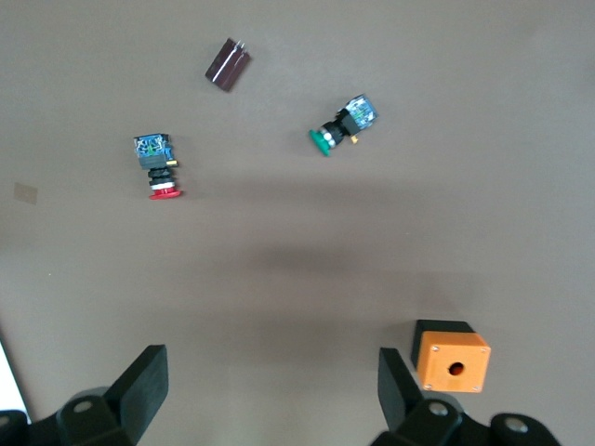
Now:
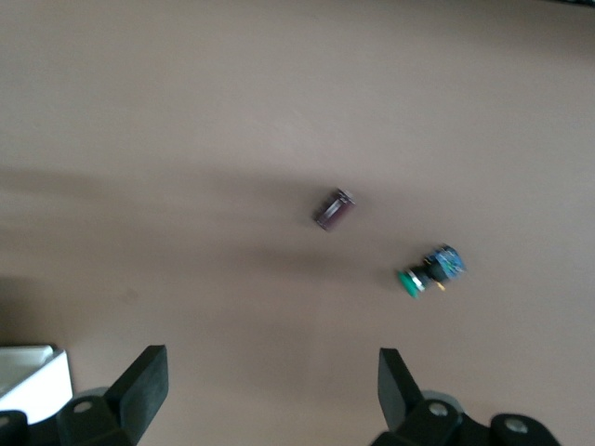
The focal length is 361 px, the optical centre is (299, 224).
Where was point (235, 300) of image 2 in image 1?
[140, 184]
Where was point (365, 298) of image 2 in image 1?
[279, 167]
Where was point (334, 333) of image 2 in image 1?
[251, 210]
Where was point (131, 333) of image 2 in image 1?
[35, 233]
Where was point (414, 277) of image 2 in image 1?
[325, 133]
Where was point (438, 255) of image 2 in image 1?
[348, 106]
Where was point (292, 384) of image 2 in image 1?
[215, 272]
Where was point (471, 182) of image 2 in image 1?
[379, 18]
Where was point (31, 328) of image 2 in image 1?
out of view
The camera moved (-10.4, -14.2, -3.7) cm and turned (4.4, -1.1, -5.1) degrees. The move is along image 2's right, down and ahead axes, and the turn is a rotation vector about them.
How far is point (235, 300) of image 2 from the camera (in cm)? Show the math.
In image 1: (140, 184)
Lens distortion: small
With the camera's turn undone = (140, 184) rotated by (-4.4, 1.1, 5.1) degrees = (152, 199)
Disparity in y = 199 - 300 = -101 px
Pixels from centre = 199 - 224 = -25 px
Depth = (focal length · move down - pixels from centre · move ahead) / disparity = (361 · (-14.2) - (-25) · (-3.7)) / (-101) = (-5126.2 - 92.5) / (-101) = -5218.7 / (-101) = 51.7 cm
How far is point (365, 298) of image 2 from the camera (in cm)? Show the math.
In image 1: (279, 167)
Lens distortion: small
With the camera's turn undone = (279, 167) rotated by (-4.4, 1.1, 5.1) degrees = (290, 194)
Disparity in y = 194 - 298 = -104 px
Pixels from centre = 194 - 224 = -30 px
Depth = (focal length · move down - pixels from centre · move ahead) / disparity = (361 · (-14.2) - (-30) · (-3.7)) / (-104) = (-5126.2 - 111) / (-104) = -5237.2 / (-104) = 50.4 cm
